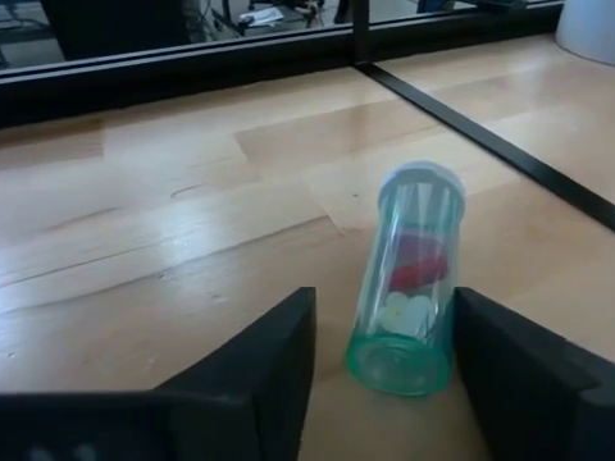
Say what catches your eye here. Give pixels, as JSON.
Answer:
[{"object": "clear green vial", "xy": [408, 282]}]

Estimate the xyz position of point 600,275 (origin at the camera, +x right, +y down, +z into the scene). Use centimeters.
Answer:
(9.6, 1.5, 12.6)

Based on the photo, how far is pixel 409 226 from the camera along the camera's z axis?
0.116 meters

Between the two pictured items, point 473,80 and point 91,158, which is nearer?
point 91,158

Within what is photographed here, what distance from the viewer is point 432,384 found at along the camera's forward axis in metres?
0.092

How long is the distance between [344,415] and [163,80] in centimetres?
22.6

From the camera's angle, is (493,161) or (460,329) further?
(493,161)

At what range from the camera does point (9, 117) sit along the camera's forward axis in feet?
0.781

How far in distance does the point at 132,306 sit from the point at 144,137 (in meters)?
0.117

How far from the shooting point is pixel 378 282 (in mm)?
104

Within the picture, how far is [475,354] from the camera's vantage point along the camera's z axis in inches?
3.41

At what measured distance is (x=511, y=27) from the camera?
323 millimetres

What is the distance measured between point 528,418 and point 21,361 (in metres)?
0.128

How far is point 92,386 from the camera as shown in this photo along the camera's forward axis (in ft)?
0.370

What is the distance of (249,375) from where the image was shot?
63 mm

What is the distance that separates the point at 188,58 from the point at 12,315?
17.4 cm

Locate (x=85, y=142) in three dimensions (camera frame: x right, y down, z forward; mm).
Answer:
(-112, -44, 221)

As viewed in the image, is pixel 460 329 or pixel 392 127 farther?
pixel 392 127
